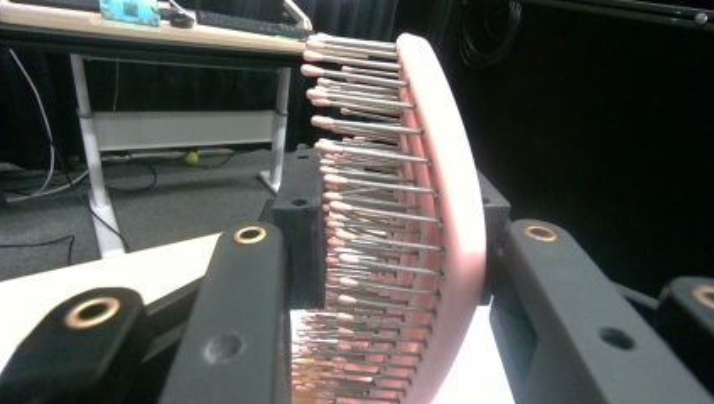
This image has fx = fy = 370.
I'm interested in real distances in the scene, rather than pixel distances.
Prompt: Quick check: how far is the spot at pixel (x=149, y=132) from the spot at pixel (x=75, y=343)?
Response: roughly 1632 mm

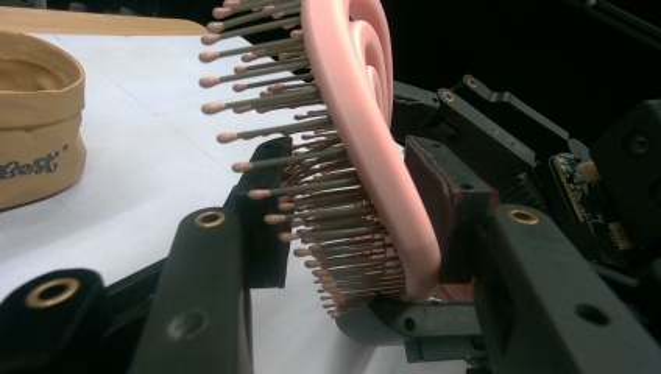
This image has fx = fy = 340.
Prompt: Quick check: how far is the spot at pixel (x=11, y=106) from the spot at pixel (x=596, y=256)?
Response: roughly 258 mm

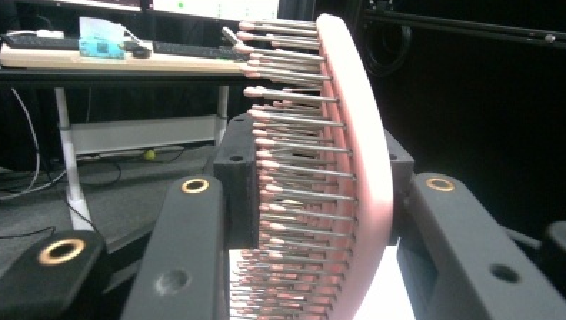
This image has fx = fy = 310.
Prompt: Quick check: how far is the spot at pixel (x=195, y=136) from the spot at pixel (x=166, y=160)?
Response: roughly 389 mm

